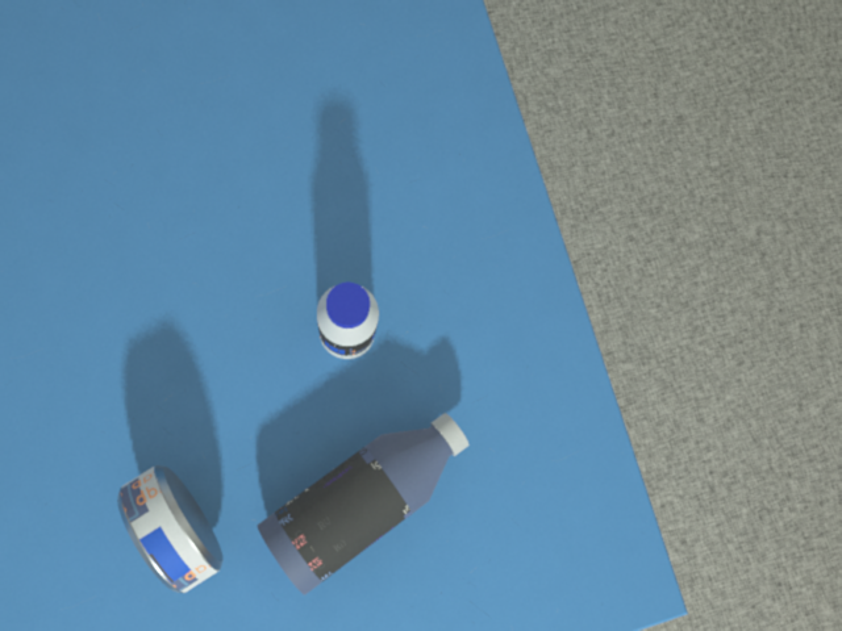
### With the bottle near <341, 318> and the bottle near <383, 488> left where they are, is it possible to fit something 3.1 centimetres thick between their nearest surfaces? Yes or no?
Yes.

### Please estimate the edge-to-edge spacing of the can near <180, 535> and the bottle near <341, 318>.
14.3 centimetres.

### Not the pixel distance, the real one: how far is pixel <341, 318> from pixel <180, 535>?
17.4 centimetres.

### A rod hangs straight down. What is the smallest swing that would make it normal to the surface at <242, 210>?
0 deg.

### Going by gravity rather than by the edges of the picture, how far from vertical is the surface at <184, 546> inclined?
66 deg.

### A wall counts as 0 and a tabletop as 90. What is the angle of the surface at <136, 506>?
59 deg.

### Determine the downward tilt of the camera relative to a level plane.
77 deg.

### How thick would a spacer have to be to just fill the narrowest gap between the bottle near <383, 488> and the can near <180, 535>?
3.1 centimetres.

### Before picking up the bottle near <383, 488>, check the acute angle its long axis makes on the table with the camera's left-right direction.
36 deg.

